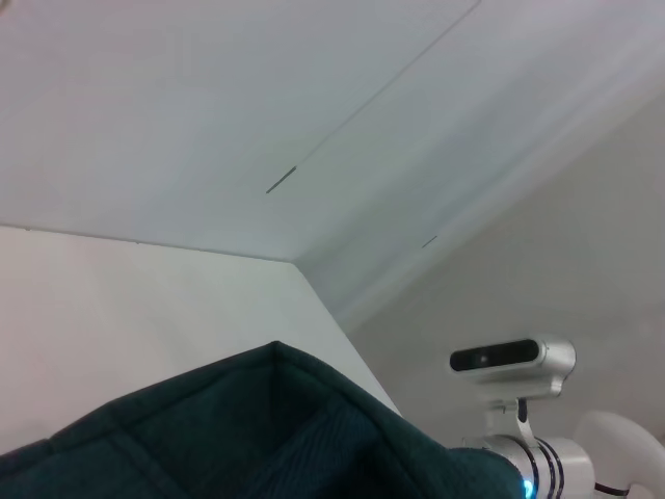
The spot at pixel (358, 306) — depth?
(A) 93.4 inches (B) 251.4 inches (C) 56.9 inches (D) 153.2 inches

(C)

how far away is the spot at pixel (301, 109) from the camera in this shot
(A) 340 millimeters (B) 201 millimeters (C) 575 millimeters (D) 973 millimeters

(C)

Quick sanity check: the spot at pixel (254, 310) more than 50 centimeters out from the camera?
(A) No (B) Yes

(B)

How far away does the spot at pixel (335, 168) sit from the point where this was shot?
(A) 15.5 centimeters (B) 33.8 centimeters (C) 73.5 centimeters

(C)

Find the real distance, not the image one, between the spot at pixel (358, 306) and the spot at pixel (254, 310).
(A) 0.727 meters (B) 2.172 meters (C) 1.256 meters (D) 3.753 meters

(A)

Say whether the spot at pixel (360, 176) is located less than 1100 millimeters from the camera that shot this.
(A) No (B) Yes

(B)

